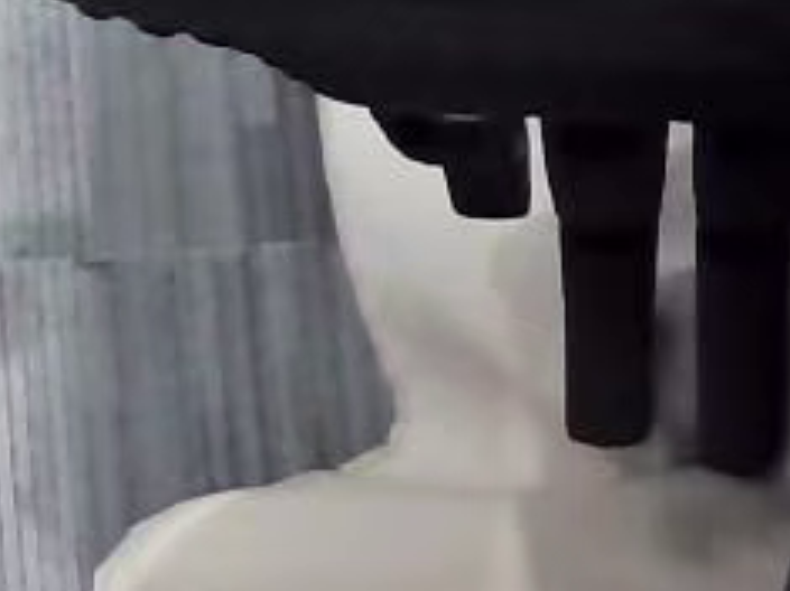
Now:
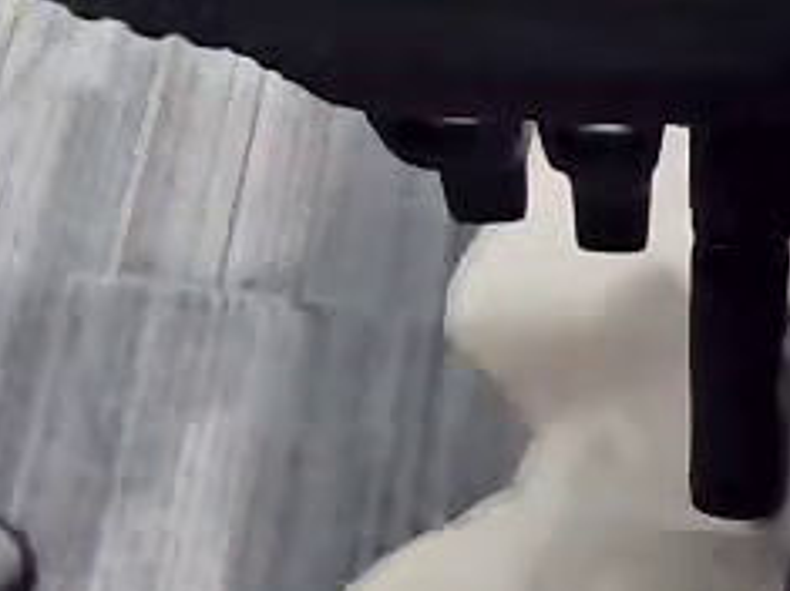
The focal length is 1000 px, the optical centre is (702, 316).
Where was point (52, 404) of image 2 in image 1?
out of view
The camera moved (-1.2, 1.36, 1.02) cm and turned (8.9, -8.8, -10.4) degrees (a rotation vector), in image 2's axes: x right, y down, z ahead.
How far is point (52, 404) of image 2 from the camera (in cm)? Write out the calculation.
Same point in image 1: out of view, so can't triangulate
Estimated depth ≈ 53.8 cm
